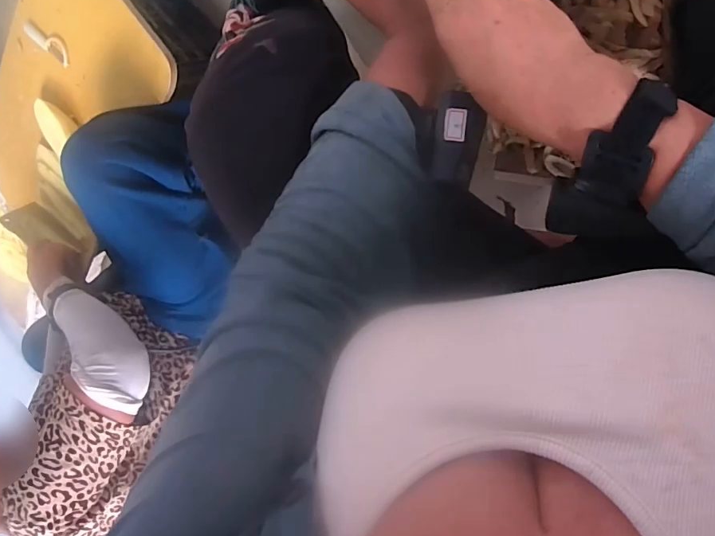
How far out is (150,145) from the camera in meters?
0.552

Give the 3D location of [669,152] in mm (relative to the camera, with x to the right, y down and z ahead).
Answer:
(149, -51, 196)

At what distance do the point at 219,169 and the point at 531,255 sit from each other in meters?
0.257

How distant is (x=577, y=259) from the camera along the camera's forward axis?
0.379 metres

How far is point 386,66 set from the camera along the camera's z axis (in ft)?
1.097

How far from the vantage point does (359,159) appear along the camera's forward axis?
0.301 m

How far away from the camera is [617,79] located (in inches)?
8.28

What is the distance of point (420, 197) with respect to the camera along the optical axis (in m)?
0.315

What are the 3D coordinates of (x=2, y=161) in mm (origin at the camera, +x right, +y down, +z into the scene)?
(-763, -179, 819)

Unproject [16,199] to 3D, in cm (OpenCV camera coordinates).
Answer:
(-71.7, -10.3, 83.1)

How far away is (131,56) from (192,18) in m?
0.329

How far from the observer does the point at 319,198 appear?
0.301m

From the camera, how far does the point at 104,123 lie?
0.514 meters

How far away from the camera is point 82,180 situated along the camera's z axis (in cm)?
48.1
